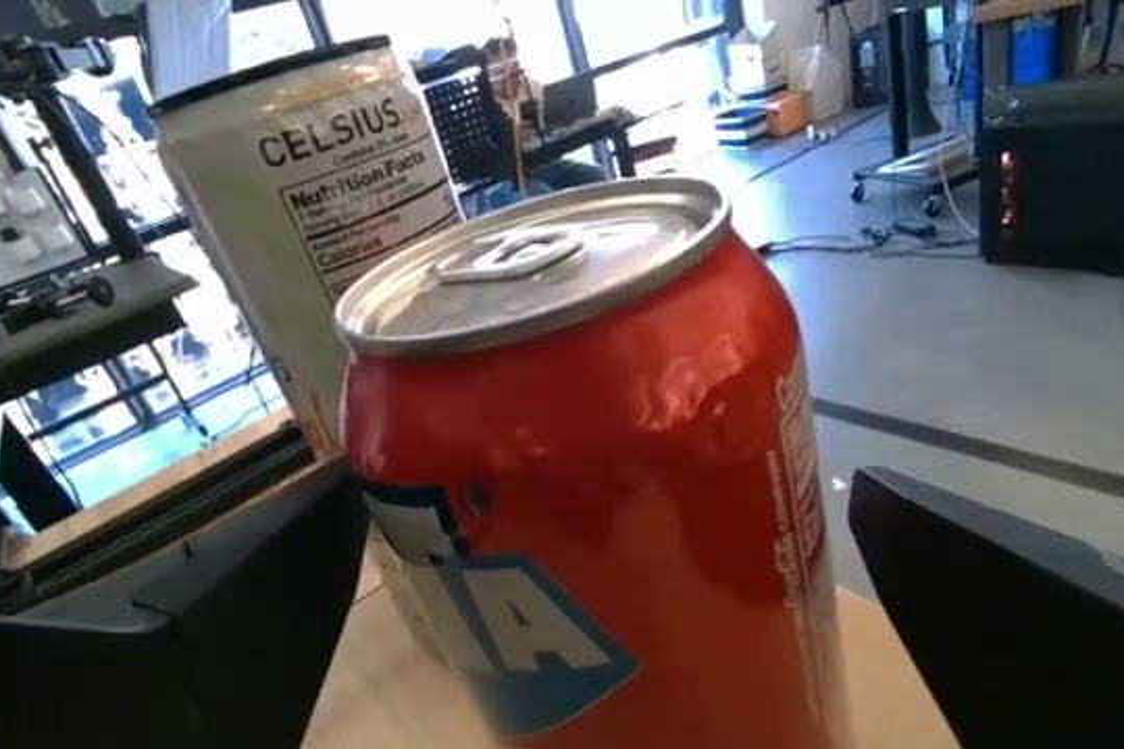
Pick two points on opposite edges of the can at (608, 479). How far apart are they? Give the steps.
Real size ≈ 5.6 cm
Opposite edges: (372, 509), (814, 454)
Size in the image = √((814 − 372)² + (509 − 454)²) = 445 px
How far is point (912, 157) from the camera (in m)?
3.308
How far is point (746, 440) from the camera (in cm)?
7.6
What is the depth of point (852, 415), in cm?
197.8
